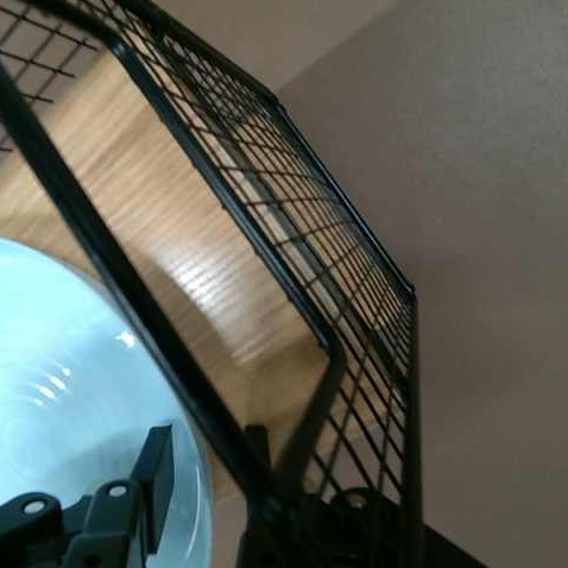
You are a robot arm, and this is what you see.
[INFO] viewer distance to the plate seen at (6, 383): 187 millimetres
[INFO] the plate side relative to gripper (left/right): Left
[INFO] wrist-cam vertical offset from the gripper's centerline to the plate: 16 millimetres up
